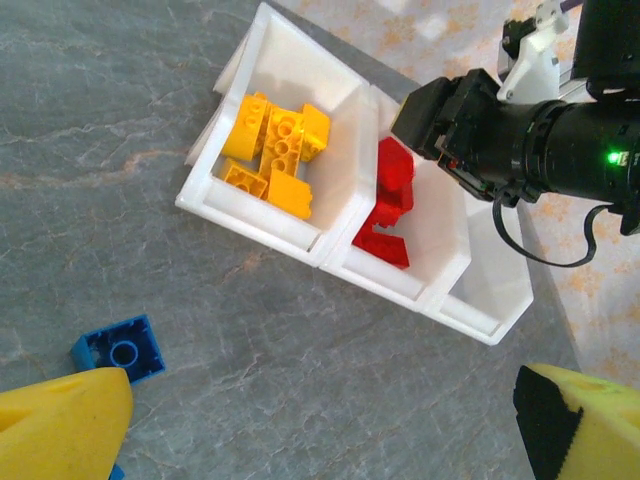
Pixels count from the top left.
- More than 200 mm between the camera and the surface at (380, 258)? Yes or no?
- Yes
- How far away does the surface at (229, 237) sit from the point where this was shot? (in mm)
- 308 mm
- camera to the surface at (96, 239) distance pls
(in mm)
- 248 mm
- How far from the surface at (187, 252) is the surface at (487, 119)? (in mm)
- 233 mm
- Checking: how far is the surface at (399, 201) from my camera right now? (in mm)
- 404 mm
